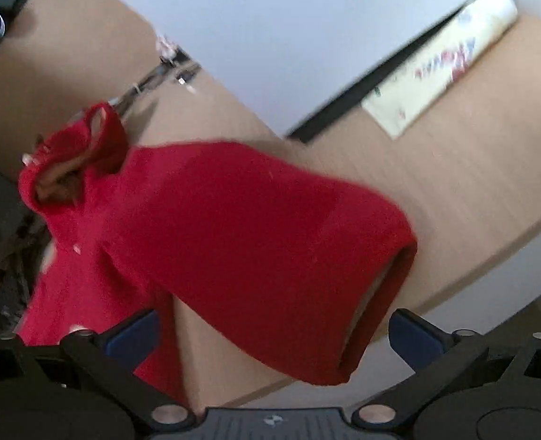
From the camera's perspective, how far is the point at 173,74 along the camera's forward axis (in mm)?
553

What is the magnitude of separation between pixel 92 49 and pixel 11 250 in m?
0.41

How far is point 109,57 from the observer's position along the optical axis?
53.8cm

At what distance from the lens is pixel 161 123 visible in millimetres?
499

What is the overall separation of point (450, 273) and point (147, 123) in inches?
20.30

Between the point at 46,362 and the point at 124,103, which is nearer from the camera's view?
the point at 46,362

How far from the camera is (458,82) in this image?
0.20 m

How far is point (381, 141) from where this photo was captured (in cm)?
22.1

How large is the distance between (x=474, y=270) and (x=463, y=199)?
1.59 inches

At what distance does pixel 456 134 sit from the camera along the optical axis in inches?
7.32

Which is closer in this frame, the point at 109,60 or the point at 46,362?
the point at 46,362

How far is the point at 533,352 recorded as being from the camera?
0.07 metres

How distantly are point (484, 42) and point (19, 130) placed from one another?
0.77 meters

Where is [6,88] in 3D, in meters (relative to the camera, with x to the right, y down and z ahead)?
(-0.511, -0.259, 0.501)

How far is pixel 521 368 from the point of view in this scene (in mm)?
61

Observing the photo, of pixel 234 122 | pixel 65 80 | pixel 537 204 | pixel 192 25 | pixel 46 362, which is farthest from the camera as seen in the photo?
pixel 65 80

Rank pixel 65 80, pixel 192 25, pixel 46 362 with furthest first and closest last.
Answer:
pixel 65 80 → pixel 192 25 → pixel 46 362

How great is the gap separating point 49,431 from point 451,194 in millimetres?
196

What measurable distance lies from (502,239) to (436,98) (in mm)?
109

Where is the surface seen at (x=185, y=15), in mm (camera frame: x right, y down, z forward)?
(-53, -128, 188)

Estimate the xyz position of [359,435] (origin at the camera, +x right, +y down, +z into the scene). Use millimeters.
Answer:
(15, 36, 50)

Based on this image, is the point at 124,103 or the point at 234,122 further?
the point at 124,103

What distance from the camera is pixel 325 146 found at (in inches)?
9.92
